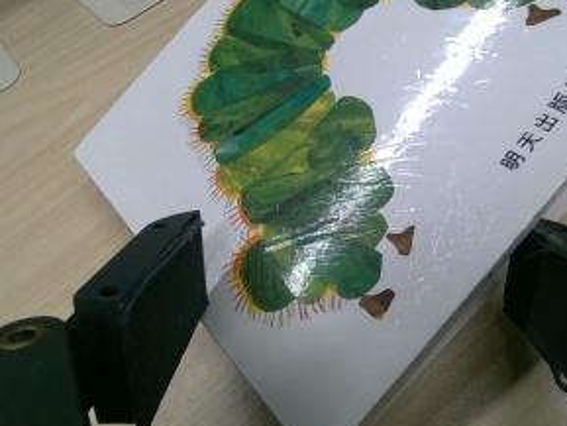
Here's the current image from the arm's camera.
(1) Is there a book in view? Answer yes or no.
Solution: yes
